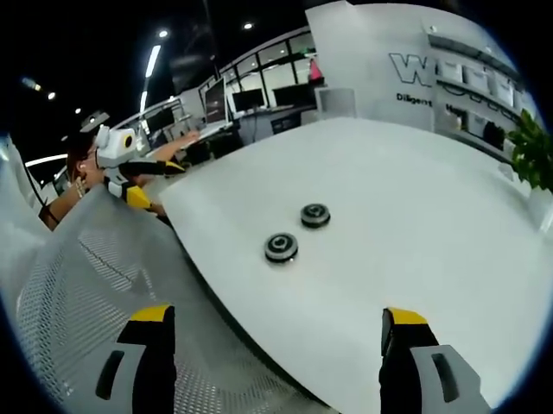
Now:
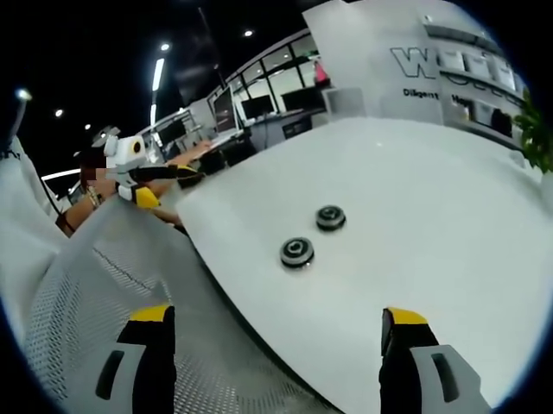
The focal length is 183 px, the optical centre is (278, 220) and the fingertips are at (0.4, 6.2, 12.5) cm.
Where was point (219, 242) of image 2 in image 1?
[203, 235]
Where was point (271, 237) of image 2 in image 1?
[255, 232]
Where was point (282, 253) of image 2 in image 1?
[266, 247]
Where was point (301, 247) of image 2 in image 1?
[285, 243]
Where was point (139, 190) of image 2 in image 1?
[130, 188]
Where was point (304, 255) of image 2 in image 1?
[288, 251]
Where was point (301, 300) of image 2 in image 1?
[284, 295]
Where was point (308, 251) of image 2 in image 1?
[293, 247]
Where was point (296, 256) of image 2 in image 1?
[280, 251]
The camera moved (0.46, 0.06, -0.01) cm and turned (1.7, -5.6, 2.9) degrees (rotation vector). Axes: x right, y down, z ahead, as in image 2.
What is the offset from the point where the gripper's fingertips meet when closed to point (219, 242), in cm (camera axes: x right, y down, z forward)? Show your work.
Same point in image 1: (203, 235)
Lens distortion: small
Without the rotation = (203, 235) rotated by (-1.7, 5.6, -2.9) degrees = (224, 243)
Shift in x = 224 − 219 = 5 px, too small to triangulate
Estimated depth ≈ 31.0 cm
Right of the camera ≈ -10.4 cm
Down from the camera ≈ 3.9 cm
Offset = (right, down, depth) − fingertips = (-10.4, 3.9, 31.0) − (0.4, 6.2, 12.5) = (-10.8, -2.3, 18.5) cm
Between the fingers? no
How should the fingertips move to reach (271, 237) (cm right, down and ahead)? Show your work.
Same point in image 1: (255, 232)
Lens distortion: small
Without the rotation = (255, 232) rotated by (-1.7, 5.6, -2.9) degrees = (274, 238)
Shift in x = 274 − 271 = 3 px, too small to triangulate
Estimated depth ≈ 28.1 cm
Right of the camera = (x − centre x) × depth / focal length = (271 − 278) × 28.1 / 183 = -1.1 cm
Down from the camera = (y − centre y) × depth / focal length = (237 − 220) × 28.1 / 183 = 2.6 cm
Offset = (right, down, depth) − fingertips = (-1.1, 2.6, 28.1) − (0.4, 6.2, 12.5) = (-1.5, -3.6, 15.6) cm
Between the fingers? no
